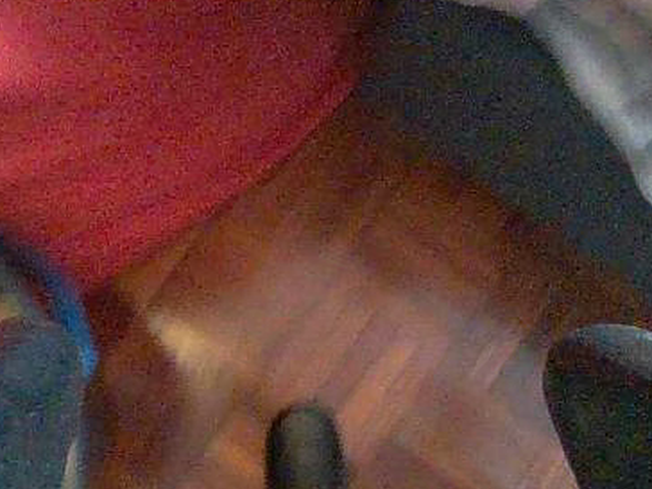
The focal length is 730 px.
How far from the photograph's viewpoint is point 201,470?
638 mm

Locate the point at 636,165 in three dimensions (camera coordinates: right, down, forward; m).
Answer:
(0.192, -0.048, 0.472)

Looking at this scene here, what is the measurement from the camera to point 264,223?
27.08 inches

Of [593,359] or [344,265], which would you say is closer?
[593,359]

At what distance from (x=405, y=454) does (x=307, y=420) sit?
9.7 centimetres

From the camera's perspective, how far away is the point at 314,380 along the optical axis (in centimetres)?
66.1

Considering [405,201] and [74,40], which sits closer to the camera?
[74,40]

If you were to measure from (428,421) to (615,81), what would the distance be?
35.6 centimetres

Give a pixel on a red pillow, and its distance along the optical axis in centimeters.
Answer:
(11, 51), 33.9 centimeters

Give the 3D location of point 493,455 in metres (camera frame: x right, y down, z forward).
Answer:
(0.151, 0.194, 0.657)

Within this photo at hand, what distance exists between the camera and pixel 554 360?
0.10 metres

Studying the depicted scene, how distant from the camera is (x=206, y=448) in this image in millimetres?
643

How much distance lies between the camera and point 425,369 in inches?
26.37

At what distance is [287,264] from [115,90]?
30.2 centimetres

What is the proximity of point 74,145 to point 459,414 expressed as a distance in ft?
1.39

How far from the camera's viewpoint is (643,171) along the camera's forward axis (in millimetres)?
472

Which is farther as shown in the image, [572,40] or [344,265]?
[344,265]

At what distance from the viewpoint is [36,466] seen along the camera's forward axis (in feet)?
0.25

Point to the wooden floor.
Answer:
(405,298)
